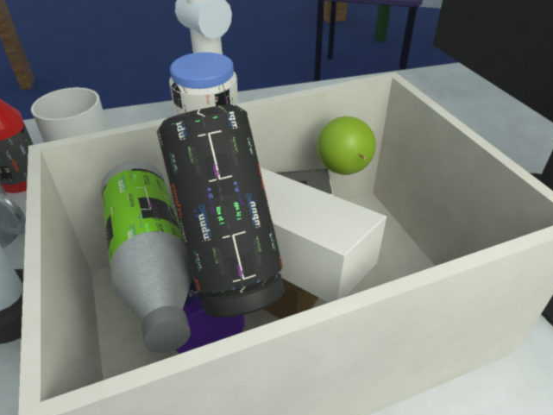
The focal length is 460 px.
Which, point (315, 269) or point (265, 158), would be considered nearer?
point (315, 269)

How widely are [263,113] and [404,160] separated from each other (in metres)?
0.172

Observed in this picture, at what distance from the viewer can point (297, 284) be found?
35.5cm

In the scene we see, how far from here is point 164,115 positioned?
2.518 ft

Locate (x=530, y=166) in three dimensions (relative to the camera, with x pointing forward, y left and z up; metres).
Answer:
(0.654, -0.362, 0.058)

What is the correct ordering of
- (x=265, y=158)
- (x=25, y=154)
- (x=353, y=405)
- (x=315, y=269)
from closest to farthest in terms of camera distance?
(x=315, y=269), (x=353, y=405), (x=265, y=158), (x=25, y=154)

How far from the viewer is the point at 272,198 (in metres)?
0.376

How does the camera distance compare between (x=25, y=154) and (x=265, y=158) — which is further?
(x=25, y=154)

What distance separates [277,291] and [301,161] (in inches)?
9.12

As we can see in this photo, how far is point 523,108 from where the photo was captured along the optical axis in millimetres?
773

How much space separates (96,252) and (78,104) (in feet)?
0.945

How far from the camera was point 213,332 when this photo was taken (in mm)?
391

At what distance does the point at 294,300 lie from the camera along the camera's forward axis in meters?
0.431

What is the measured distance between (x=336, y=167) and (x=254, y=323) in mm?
176

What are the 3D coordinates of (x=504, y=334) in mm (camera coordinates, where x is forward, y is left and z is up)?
(399, -196, -109)

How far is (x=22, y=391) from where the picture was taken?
241 mm

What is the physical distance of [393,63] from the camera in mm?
2406
